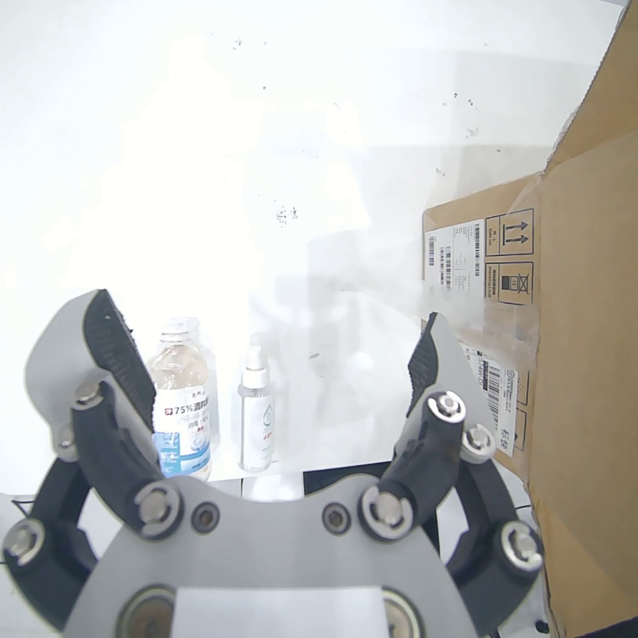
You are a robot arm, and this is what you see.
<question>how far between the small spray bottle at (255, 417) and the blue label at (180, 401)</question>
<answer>The actual distance between the small spray bottle at (255, 417) and the blue label at (180, 401) is close to 8.3 centimetres.</answer>
